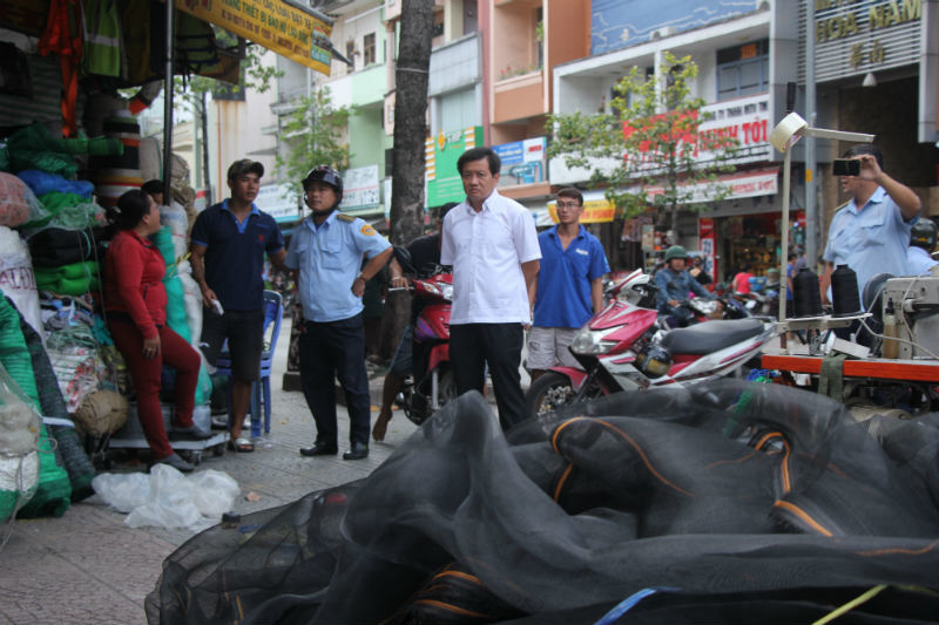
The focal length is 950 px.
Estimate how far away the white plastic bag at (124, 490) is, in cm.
511.3
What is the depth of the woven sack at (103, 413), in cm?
555.1
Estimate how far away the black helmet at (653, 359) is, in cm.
675.8
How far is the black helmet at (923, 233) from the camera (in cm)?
791.6
